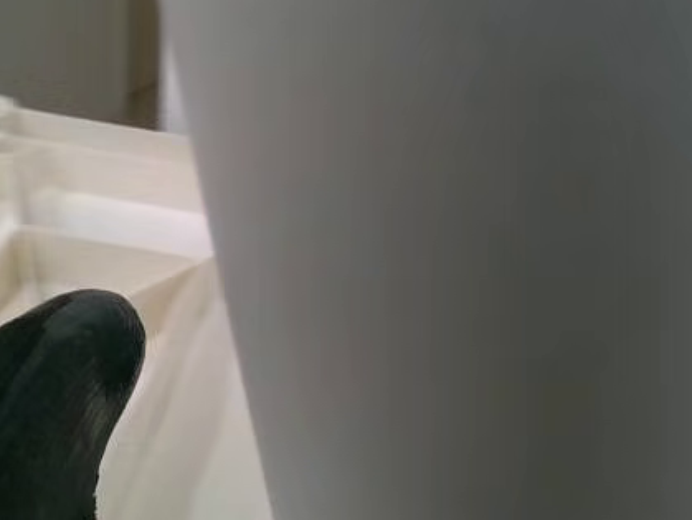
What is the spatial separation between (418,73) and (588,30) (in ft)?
0.04

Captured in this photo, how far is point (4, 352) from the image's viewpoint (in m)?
0.07

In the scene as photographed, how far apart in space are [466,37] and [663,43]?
1.4 cm

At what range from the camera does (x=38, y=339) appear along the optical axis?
0.07 metres

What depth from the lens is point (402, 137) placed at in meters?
0.05

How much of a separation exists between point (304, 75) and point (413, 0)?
0.01 meters

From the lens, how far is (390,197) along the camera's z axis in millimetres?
54

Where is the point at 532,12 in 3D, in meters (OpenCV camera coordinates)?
(0.013, -0.018, 0.050)

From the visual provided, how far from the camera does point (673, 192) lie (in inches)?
2.10

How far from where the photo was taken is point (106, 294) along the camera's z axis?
9.0 cm

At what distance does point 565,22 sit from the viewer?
1.97 inches

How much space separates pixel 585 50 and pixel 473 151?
1.1cm

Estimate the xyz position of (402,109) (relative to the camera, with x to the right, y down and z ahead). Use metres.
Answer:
(0.004, -0.011, 0.051)

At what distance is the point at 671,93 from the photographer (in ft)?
0.17

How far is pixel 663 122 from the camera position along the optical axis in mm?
52

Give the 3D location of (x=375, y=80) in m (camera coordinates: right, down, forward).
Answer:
(0.002, -0.014, 0.051)
